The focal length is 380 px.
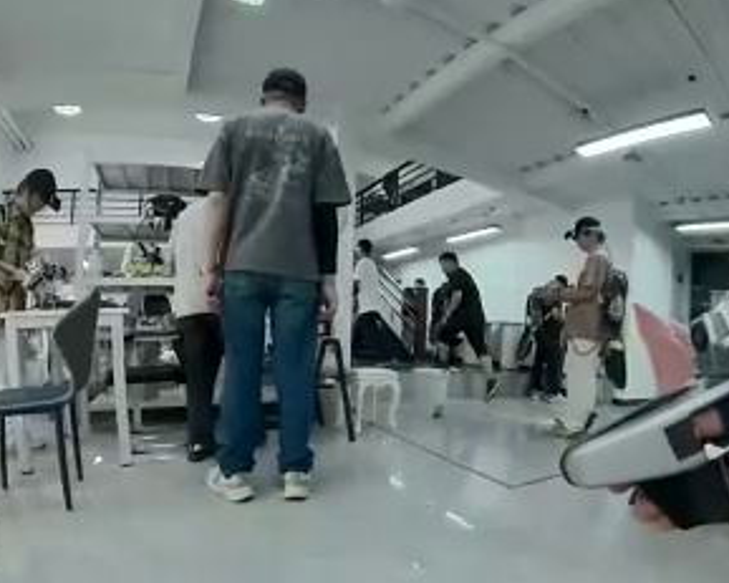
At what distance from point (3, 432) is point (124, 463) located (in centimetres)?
58.3

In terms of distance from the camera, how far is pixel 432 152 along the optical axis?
13.990ft

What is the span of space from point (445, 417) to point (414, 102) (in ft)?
9.098

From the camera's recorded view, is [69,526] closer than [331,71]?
Yes

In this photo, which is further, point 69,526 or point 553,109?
point 553,109

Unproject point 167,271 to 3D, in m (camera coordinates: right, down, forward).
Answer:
(-1.355, -0.196, 2.540)

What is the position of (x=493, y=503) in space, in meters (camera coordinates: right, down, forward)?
(0.542, 0.826, 1.333)

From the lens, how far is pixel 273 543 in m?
0.948

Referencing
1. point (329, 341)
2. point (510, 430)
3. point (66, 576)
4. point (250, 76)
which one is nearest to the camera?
point (66, 576)

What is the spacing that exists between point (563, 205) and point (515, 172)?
994 mm

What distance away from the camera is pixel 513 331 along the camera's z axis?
5617mm

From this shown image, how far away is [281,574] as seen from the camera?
2.597 feet

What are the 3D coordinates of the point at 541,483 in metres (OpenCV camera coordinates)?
(0.871, 0.866, 1.572)

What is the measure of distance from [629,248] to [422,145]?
2.929 metres

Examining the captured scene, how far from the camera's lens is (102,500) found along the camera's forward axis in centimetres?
111.1

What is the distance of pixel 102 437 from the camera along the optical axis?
6.373ft

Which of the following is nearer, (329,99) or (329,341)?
(329,341)

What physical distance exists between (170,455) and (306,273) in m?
1.250

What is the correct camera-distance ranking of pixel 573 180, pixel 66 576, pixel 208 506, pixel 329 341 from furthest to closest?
pixel 573 180
pixel 329 341
pixel 208 506
pixel 66 576

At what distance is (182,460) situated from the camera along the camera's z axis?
5.422ft

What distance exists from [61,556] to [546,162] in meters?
5.337

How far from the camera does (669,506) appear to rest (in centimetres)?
17.4

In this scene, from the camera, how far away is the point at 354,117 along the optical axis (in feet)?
12.510
